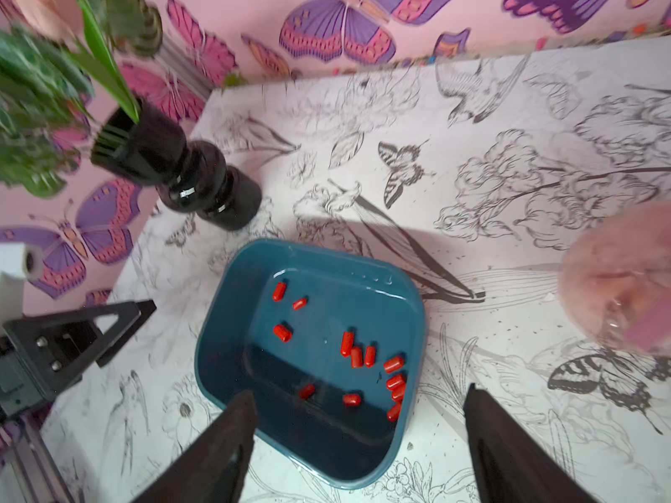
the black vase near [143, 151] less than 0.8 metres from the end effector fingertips yes
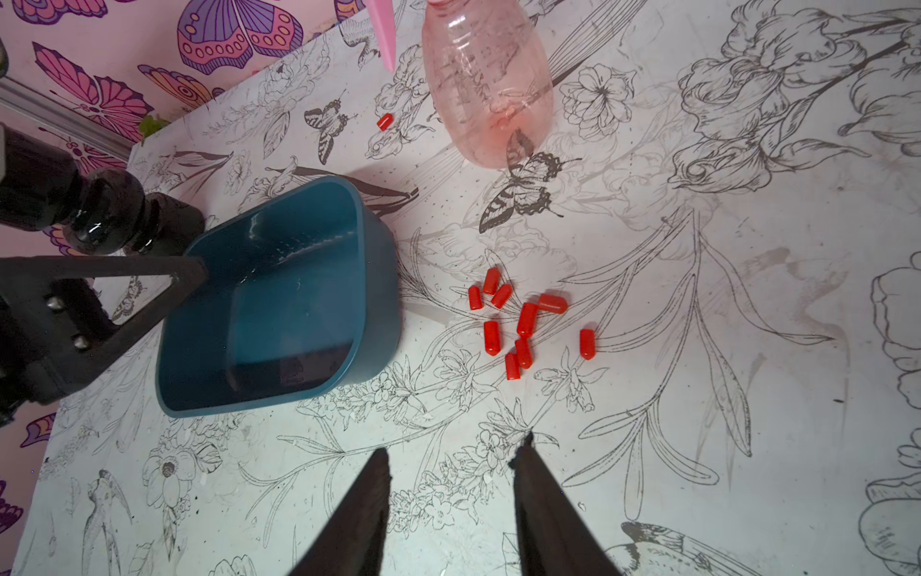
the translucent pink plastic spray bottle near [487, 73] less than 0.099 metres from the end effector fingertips no
